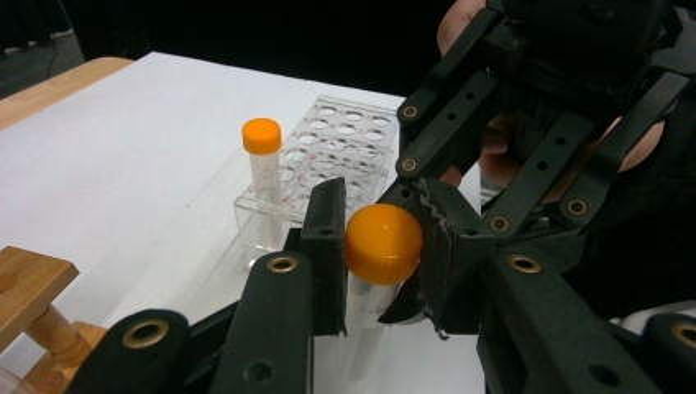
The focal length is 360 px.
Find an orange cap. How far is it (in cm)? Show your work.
Location: (383, 230)
Opposite edges: (383, 204), (383, 284)
Apparent size = 284 - 204 = 80 px
Actual size ≈ 2.0 cm
Depth = focal length × actual size / apparent size = 360 × 2.0 / 80 = 9.0 cm
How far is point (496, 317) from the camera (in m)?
0.068
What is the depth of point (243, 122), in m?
0.423
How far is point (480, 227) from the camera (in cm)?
7.4
